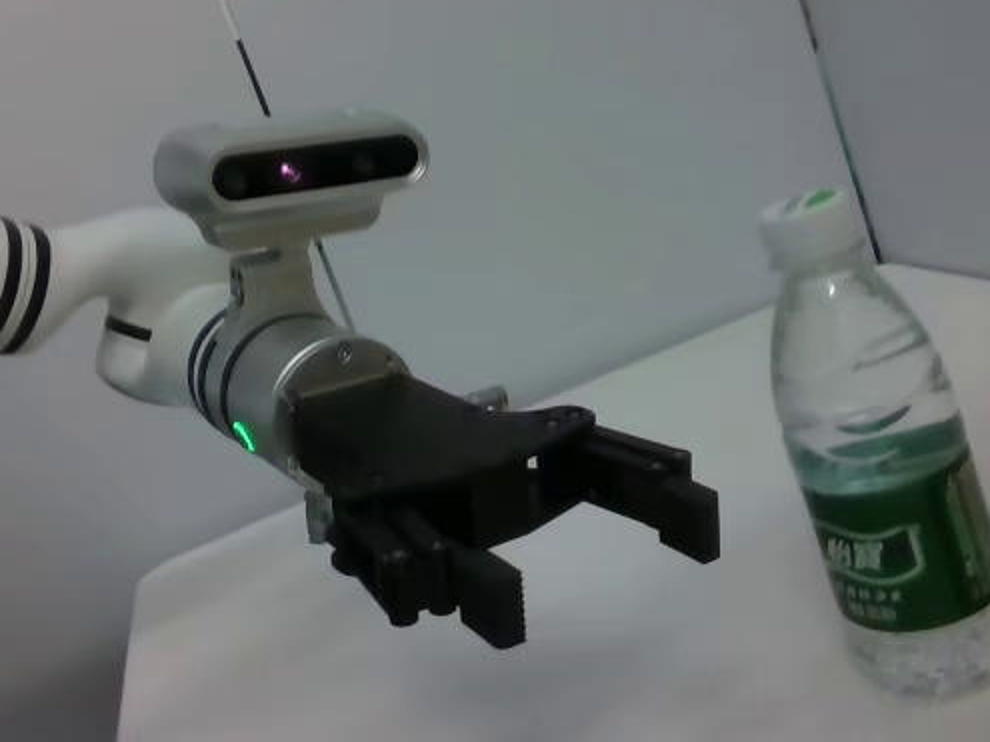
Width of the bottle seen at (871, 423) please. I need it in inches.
Around 2.2 inches across.
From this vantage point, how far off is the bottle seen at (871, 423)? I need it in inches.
Approximately 15.8 inches.
